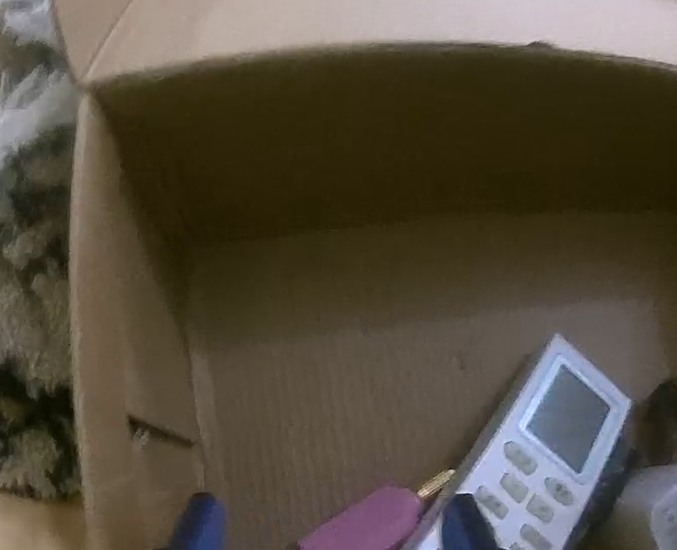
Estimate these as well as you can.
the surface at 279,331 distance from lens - 20.7 cm
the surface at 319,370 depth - 20.2 cm
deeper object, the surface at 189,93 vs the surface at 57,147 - The surface at 57,147
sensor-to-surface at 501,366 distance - 20.6 cm
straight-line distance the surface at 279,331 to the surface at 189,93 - 10.4 cm
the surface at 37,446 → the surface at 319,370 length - 12.2 cm
